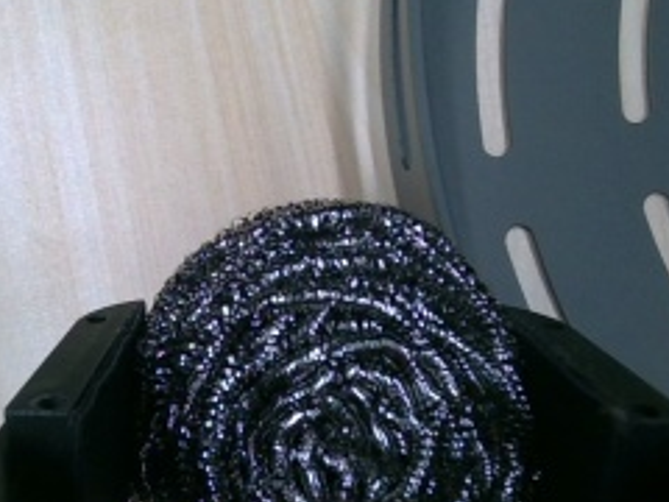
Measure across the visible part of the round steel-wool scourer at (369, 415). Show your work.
Physical size ≈ 4.5 cm
Edges: (151, 415), (528, 415)
Size in the image = 528 − 151 = 377 px
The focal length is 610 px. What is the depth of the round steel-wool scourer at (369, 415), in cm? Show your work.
Depth = focal length × physical size / size in the image = 610 × 4.5 / 377 = 7.3 cm
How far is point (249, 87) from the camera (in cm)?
17.5
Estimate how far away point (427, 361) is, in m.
0.067
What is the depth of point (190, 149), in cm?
17.7
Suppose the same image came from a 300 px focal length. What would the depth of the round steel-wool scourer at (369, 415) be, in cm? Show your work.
Depth = focal length × physical size / size in the image = 300 × 4.5 / 377 = 3.6 cm
